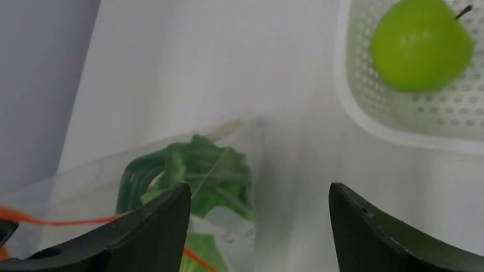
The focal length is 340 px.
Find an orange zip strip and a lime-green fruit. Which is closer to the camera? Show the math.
Orange zip strip: at (2, 213), depth: about 20.4 cm
Lime-green fruit: at (422, 46), depth: about 25.5 cm
Compare the depths: 20.4 < 25.5
Closer: orange zip strip
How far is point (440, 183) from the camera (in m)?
0.292
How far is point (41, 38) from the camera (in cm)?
71.7
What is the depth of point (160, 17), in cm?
59.4
